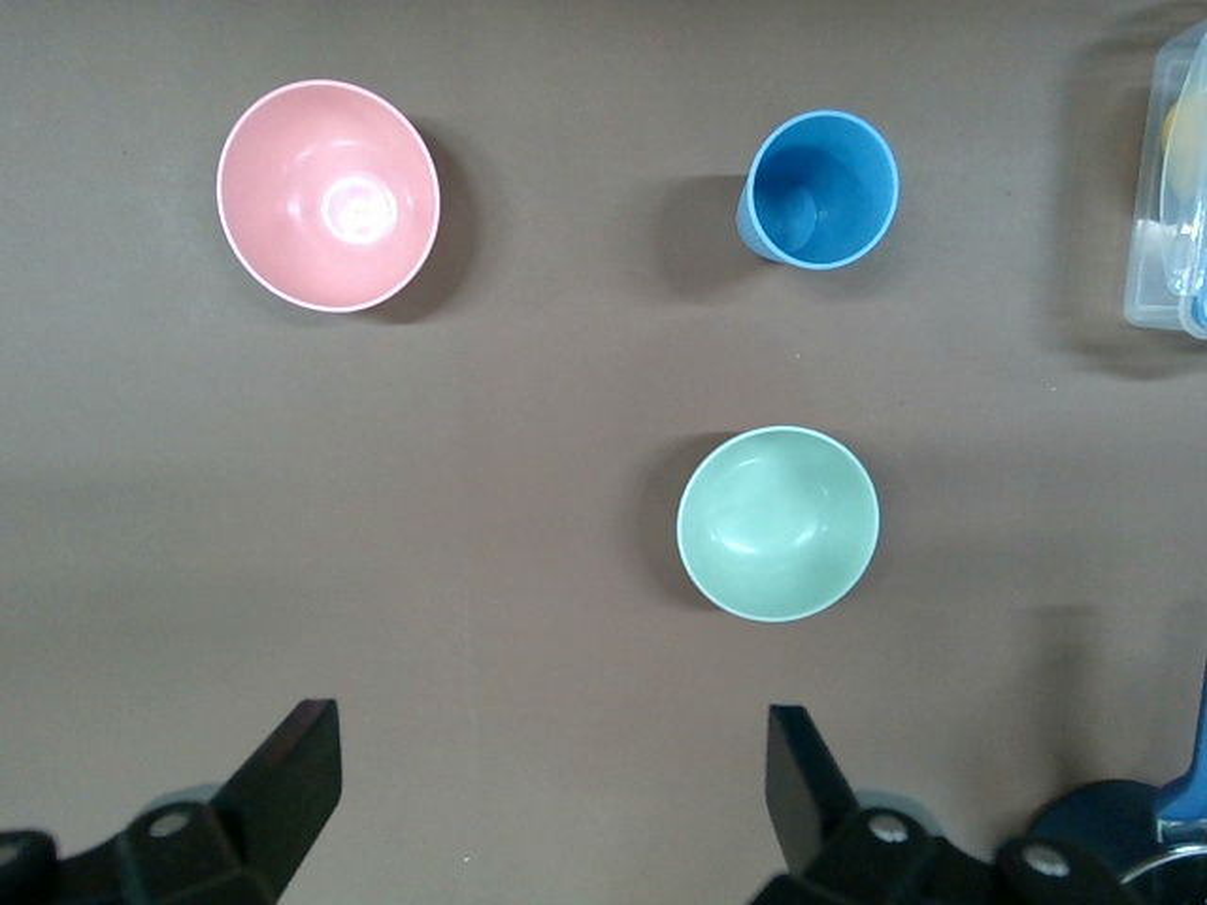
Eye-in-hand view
Would you mind estimating how wide the green bowl is? (in cm) Digits only. 13.4
For this image, determine the depth of the green bowl. (in cm) Digits only. 53.7
